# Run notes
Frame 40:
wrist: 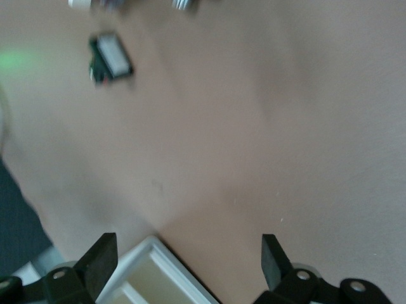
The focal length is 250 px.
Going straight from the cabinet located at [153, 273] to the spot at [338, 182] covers 32.2 cm.
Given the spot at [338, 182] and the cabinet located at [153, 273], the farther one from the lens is the cabinet located at [153, 273].
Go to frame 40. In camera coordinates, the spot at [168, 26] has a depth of 25.0 cm.
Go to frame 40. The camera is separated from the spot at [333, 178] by 23.6 cm.
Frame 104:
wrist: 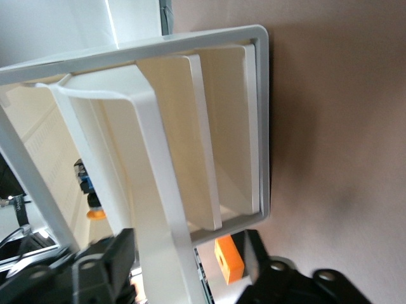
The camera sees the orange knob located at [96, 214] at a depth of 32.5 cm.
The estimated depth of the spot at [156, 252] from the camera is 32.9 cm.
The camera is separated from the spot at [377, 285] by 21.8 cm.
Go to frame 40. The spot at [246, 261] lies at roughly 34.7 cm from the camera.
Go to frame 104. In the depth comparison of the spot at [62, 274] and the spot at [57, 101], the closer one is the spot at [62, 274].
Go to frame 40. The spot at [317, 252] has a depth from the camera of 28.2 cm.
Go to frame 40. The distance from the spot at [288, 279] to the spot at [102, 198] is 42.6 cm.
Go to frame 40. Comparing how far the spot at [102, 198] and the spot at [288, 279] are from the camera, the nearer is the spot at [288, 279].
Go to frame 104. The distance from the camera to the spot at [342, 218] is 24.1 cm.
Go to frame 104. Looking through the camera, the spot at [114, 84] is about 17.3 cm away.
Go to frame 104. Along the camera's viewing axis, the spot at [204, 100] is 27.9 cm out.
